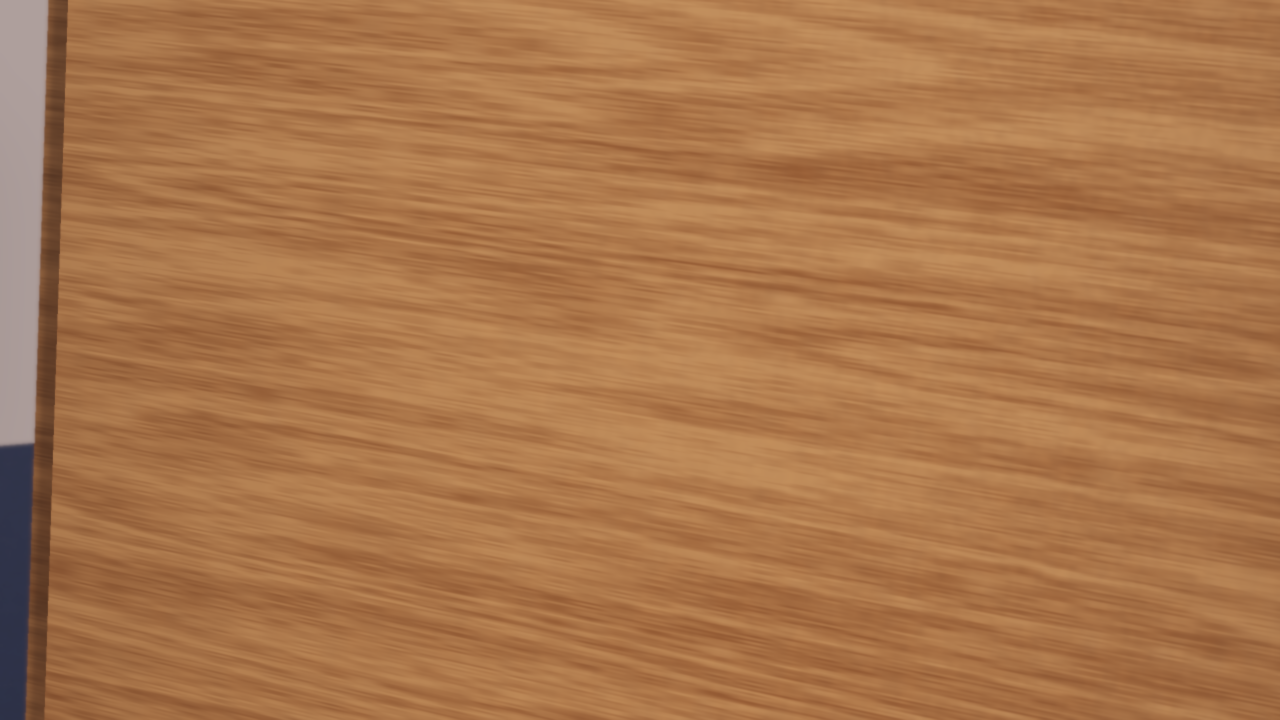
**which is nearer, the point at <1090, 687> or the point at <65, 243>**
point at <1090, 687>

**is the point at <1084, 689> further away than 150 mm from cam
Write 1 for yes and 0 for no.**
1

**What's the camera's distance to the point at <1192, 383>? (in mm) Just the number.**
305

